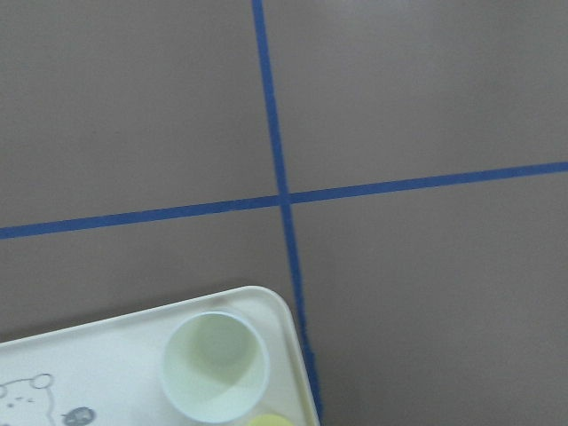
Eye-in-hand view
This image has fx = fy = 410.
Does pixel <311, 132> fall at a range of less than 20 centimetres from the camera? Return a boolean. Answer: false
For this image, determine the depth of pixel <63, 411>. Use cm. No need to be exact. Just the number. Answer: 36
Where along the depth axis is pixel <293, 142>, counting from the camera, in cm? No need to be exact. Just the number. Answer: 39
